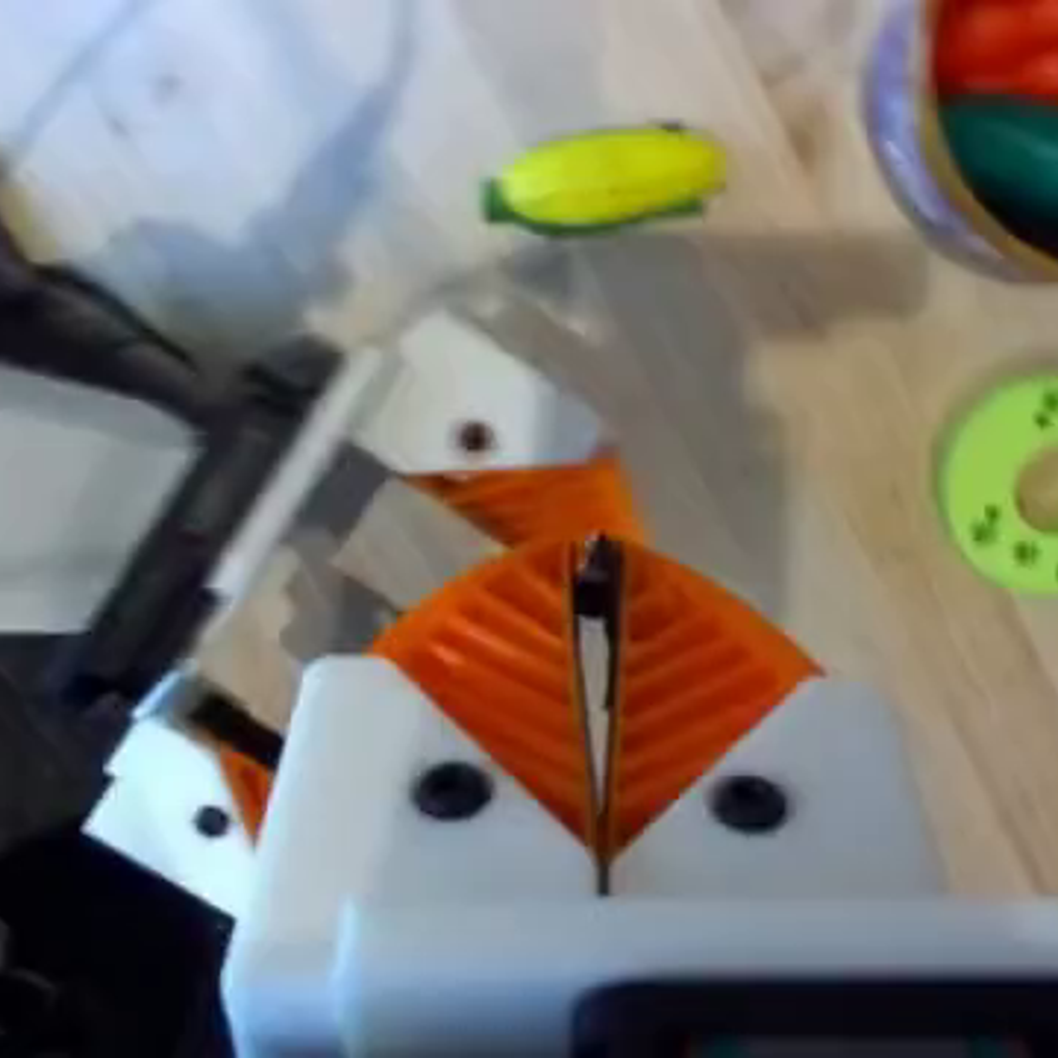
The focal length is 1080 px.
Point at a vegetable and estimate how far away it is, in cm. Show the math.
Pixel: (606, 177)
Edges: (484, 193), (724, 169)
Size in pixels = sqrt((724 - 484)^2 + (193 - 169)^2) = 241 px
Real size: about 8.9 cm
Distance from the camera = focal length * real size / size in pixels = 1080 * 8.9 / 241 = 39.9 cm
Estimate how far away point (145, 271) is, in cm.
43.1
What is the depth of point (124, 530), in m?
0.243
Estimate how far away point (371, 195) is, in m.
0.423
